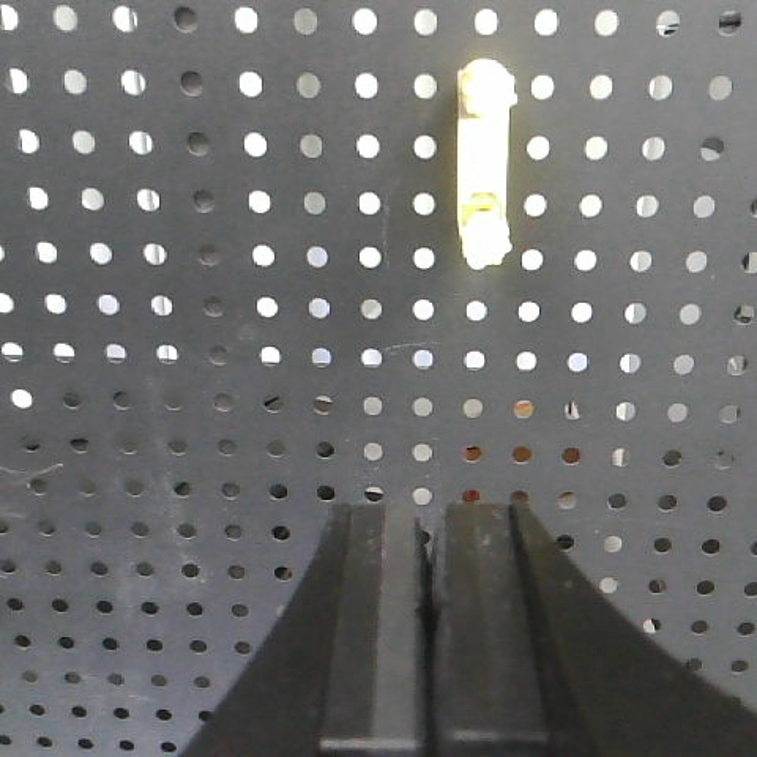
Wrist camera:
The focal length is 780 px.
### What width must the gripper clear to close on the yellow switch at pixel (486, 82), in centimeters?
1.3

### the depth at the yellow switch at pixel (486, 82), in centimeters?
19.5

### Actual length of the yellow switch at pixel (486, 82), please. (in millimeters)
55

